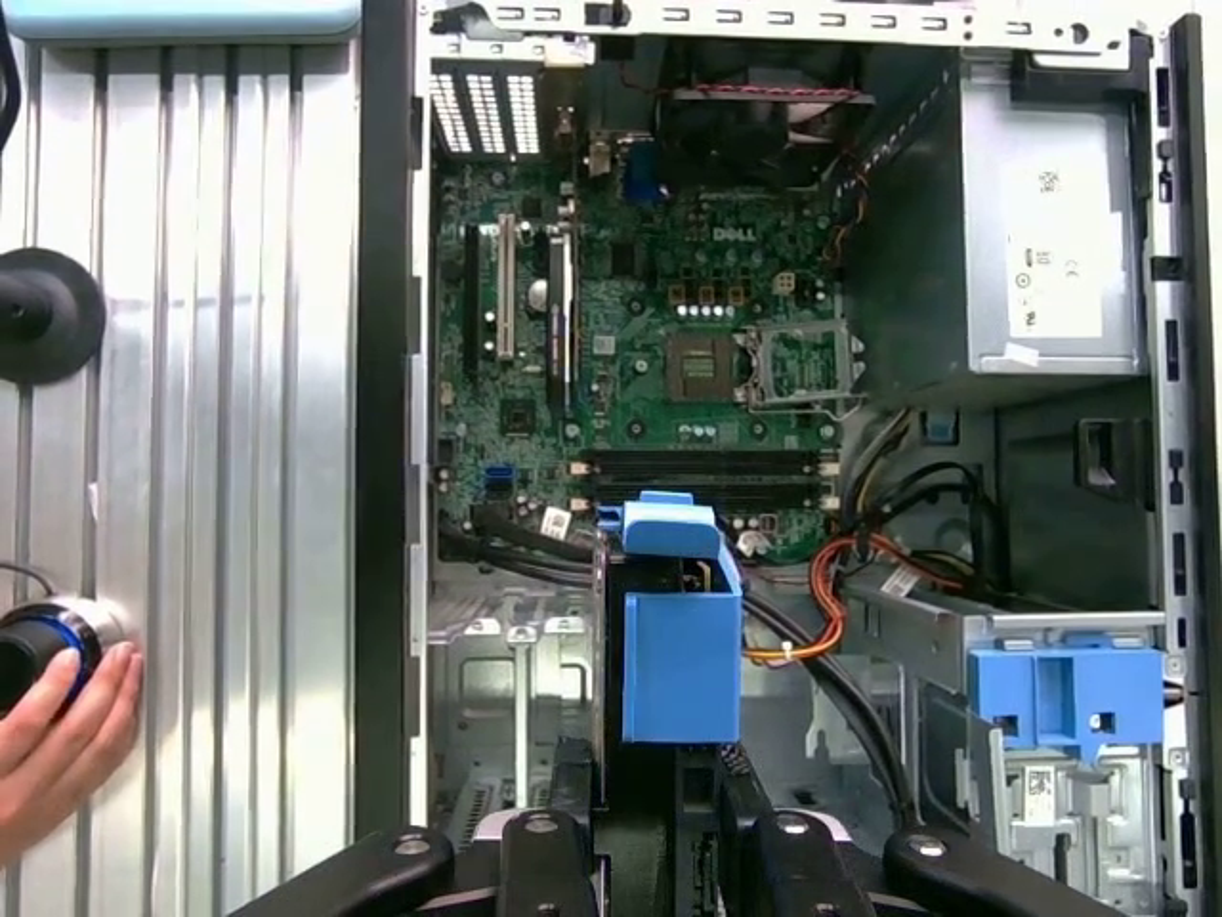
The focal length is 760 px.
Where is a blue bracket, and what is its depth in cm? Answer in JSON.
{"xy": [1072, 698], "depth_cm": 31.0}
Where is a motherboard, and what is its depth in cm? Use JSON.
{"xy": [634, 344], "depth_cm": 45.9}
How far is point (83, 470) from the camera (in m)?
0.455
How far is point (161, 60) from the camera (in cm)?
46.9
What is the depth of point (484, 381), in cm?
45.3
